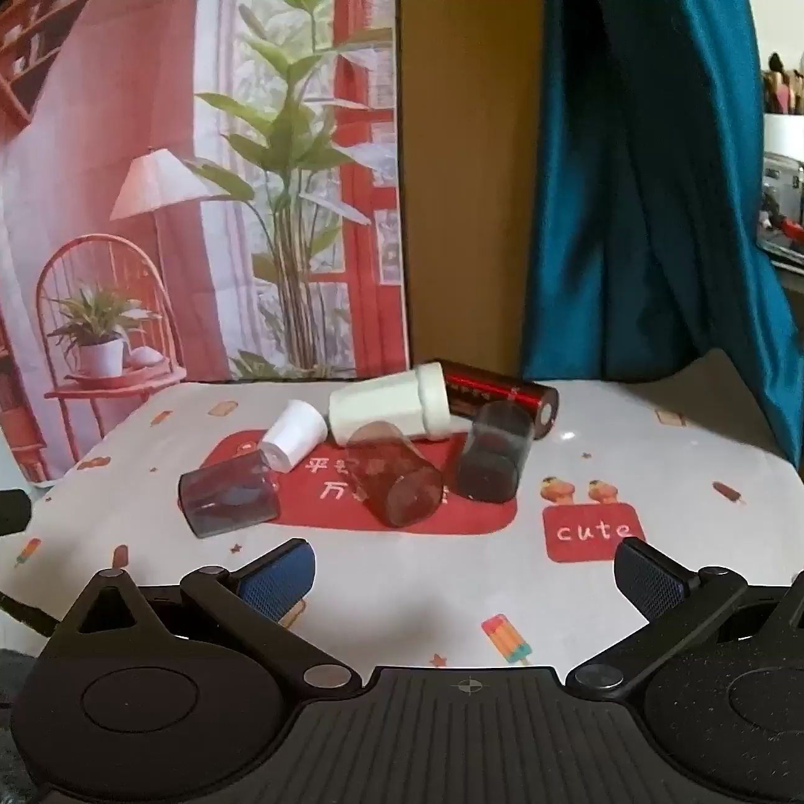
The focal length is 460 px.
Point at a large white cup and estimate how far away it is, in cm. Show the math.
Location: (412, 400)
Endpoints: (329, 419), (447, 398)
Size in pixels = sqrt((447 - 329)^2 + (419 - 398)^2) = 120 px
Physical size ≈ 13.4 cm
Distance from the camera = focal length * physical size / size in pixels = 460 * 13.4 / 120 = 51.4 cm
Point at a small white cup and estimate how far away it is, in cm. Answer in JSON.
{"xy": [299, 431], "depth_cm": 48.9}
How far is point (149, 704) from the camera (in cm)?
4.2
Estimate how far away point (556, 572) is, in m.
0.367
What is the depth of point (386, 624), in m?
0.326
